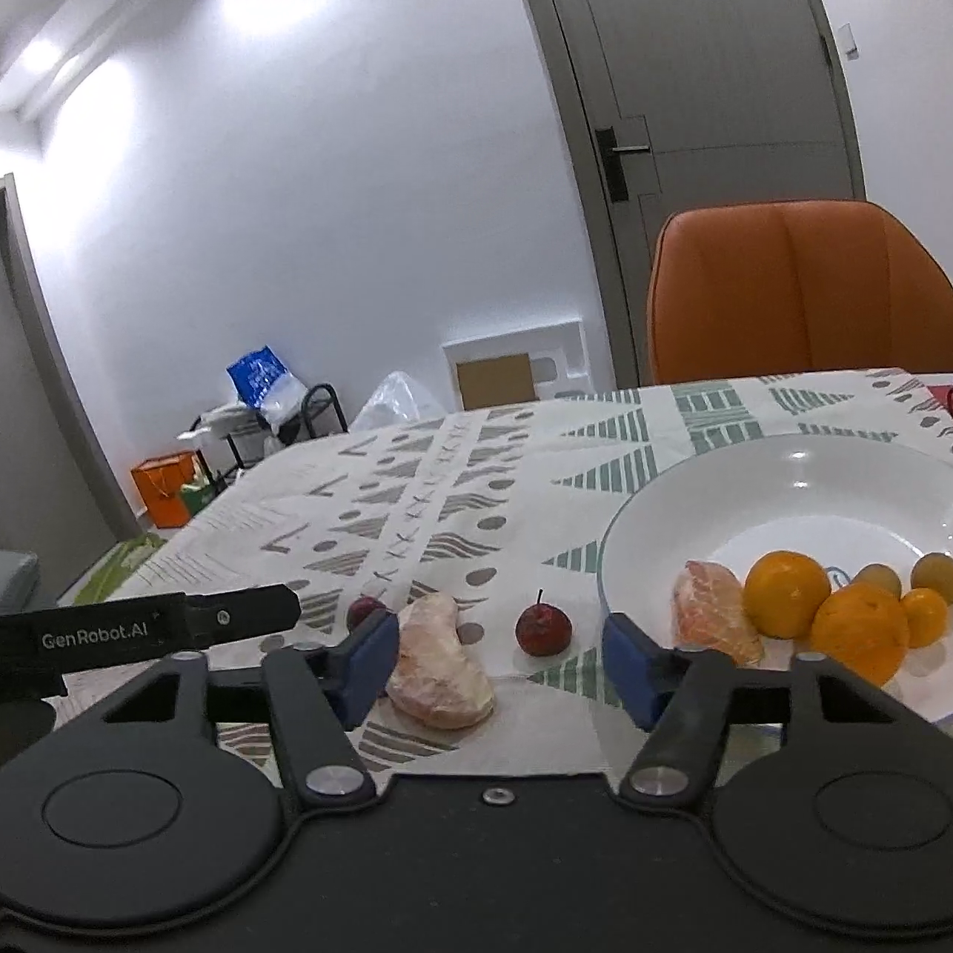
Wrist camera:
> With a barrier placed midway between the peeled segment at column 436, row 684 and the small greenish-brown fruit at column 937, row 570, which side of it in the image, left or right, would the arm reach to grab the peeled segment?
left
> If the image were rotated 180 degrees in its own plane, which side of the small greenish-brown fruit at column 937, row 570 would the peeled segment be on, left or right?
right
